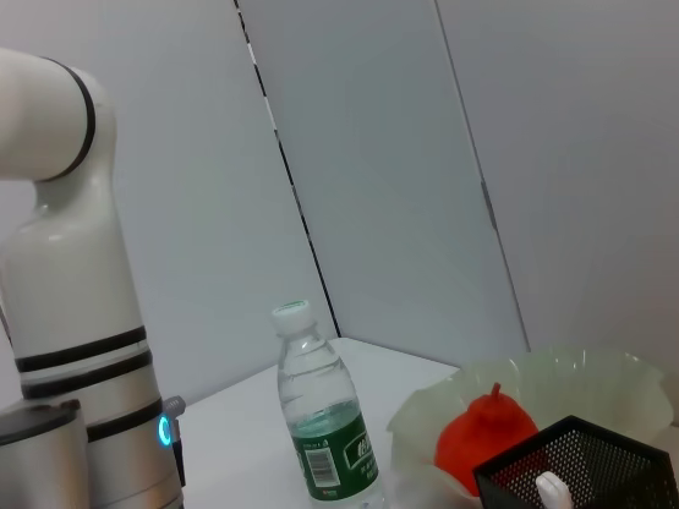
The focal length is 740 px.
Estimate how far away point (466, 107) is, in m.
0.681
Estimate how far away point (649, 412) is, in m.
0.545
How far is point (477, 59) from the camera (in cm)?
64.7
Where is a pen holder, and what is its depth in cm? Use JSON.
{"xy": [574, 474], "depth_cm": 42.5}
